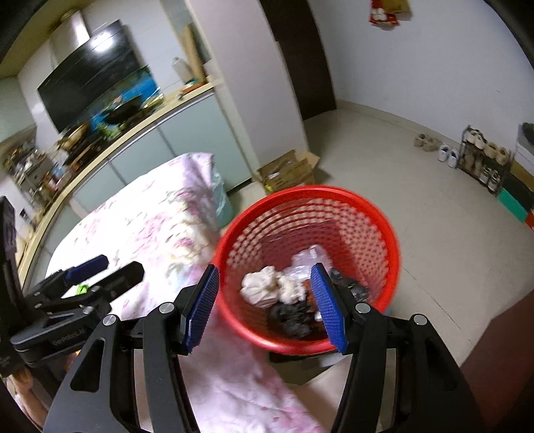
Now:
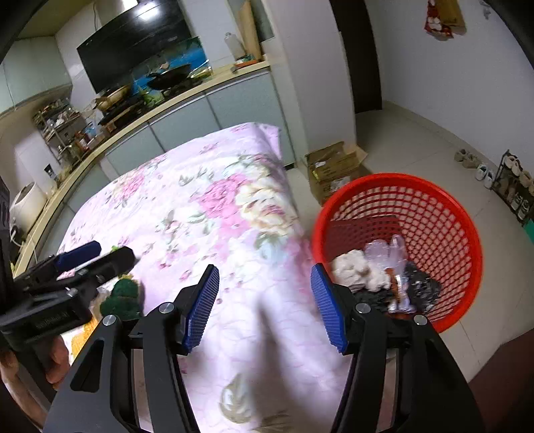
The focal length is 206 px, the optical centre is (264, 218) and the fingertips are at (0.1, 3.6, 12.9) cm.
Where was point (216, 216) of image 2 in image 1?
[145, 252]
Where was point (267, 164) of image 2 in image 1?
[188, 198]
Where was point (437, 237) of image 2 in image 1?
[360, 241]
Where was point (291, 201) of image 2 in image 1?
[205, 230]
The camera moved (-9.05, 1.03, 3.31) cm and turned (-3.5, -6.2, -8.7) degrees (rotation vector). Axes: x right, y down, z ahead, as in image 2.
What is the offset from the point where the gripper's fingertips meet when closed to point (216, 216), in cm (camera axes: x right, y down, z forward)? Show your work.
Same point in image 1: (145, 252)
Lens distortion: too large to triangulate
Estimated depth ≈ 24.7 cm
Right of the camera ≈ -5.9 cm
Down from the camera ≈ -0.2 cm
From the fingertips = (right, down, depth) − fingertips = (-5.9, -0.2, 24.7) − (0.1, 3.6, 12.9) = (-6.0, -3.8, 11.8) cm
Between the fingers? no
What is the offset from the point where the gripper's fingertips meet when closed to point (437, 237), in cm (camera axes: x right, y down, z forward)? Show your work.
Same point in image 1: (360, 241)
Lens distortion: too large to triangulate
Estimated depth ≈ 21.0 cm
Right of the camera ≈ 24.0 cm
Down from the camera ≈ 2.7 cm
From the fingertips = (right, down, depth) − fingertips = (24.0, 2.7, 21.0) − (0.1, 3.6, 12.9) = (23.9, -0.9, 8.1) cm
Between the fingers? no
